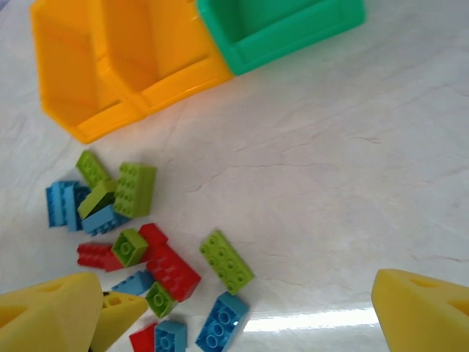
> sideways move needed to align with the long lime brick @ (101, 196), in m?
left by 0.169
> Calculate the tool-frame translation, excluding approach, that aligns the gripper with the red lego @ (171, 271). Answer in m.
left by 0.070; down by 0.169
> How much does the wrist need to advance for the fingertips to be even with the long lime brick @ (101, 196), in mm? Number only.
251
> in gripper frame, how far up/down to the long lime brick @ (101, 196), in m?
down by 0.112
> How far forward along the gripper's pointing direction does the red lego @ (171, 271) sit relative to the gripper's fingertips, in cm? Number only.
17.8
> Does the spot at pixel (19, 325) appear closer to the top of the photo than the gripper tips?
no
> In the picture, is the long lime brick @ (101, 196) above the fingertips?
yes
